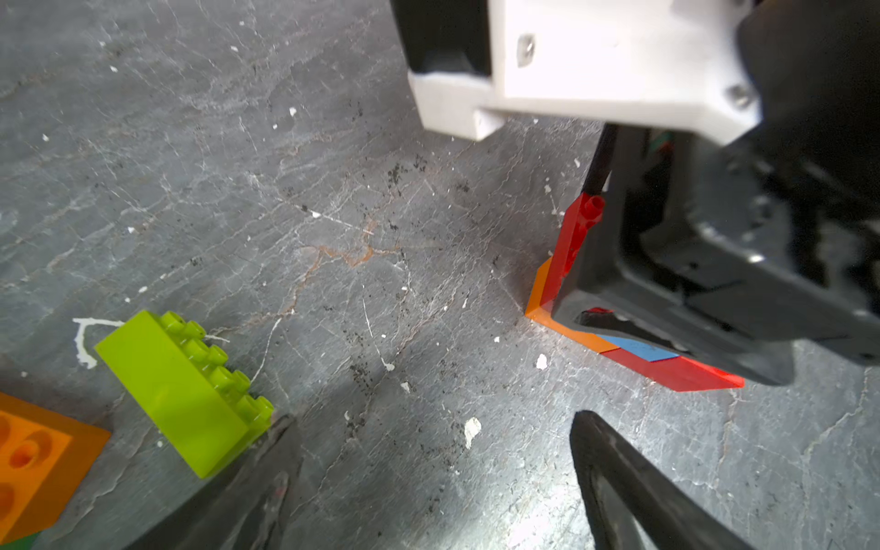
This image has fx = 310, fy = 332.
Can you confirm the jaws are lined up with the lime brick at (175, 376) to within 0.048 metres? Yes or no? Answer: No
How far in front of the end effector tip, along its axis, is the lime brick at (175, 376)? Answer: 2.4 centimetres
